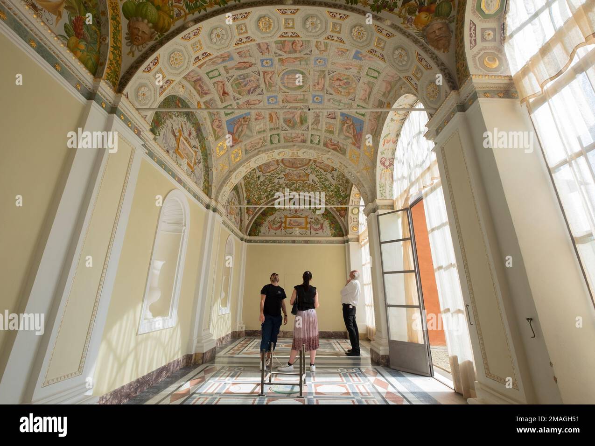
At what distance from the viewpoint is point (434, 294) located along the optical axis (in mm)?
9020

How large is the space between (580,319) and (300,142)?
769 cm

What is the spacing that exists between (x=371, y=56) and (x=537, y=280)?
4880 mm

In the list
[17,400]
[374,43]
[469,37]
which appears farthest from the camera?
[374,43]

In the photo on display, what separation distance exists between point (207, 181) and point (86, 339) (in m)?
5.27

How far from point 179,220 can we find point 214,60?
149 inches

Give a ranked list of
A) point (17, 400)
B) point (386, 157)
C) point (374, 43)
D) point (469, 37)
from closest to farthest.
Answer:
point (17, 400) → point (469, 37) → point (374, 43) → point (386, 157)

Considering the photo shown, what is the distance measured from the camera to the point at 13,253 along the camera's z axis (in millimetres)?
2490

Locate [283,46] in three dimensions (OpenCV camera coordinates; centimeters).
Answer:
(-31, -384, 554)

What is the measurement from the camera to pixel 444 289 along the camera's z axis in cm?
454

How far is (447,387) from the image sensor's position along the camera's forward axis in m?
4.63

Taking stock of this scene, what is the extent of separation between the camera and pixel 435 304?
907cm

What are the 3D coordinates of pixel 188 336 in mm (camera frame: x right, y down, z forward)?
(-2810, 2928, 6601)

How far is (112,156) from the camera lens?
3.67 m

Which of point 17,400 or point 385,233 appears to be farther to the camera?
point 385,233

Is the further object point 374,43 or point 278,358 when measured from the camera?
point 278,358

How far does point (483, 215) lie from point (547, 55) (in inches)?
69.6

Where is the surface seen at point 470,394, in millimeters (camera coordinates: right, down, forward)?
(2736, 2720, 4012)

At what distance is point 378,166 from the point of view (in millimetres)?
7354

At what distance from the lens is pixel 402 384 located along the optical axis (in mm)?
4897

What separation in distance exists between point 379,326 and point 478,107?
5569 millimetres

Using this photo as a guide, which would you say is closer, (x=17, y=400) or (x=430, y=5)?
(x=17, y=400)

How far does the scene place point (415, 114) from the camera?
19.7 feet
